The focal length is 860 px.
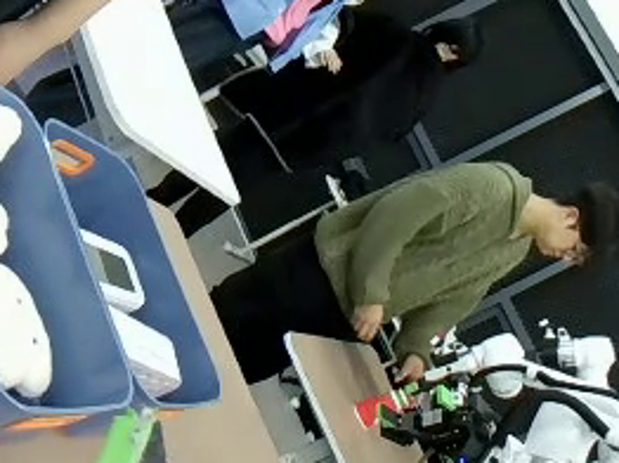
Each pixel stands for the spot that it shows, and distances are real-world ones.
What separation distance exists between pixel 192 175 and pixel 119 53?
29.7 centimetres

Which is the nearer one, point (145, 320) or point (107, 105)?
point (145, 320)

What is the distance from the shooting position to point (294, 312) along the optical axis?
2.369 metres

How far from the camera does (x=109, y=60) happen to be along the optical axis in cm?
143.4

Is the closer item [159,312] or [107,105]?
[159,312]

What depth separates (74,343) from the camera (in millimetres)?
678

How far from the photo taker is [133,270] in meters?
0.850

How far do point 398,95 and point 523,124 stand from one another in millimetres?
825

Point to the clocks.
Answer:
(116, 275)

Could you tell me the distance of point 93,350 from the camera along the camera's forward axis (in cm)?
67.2

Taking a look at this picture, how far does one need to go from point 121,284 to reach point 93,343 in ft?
0.494

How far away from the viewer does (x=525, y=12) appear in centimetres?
397.7

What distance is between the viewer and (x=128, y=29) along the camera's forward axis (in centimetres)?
166.1

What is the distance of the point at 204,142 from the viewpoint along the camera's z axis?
1877mm

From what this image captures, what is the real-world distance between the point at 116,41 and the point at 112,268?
2.731 ft

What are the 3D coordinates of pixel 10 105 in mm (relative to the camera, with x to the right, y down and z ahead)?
(-258, -105, 702)

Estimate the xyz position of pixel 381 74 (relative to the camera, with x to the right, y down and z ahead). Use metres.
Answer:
(0.280, -0.620, 3.341)
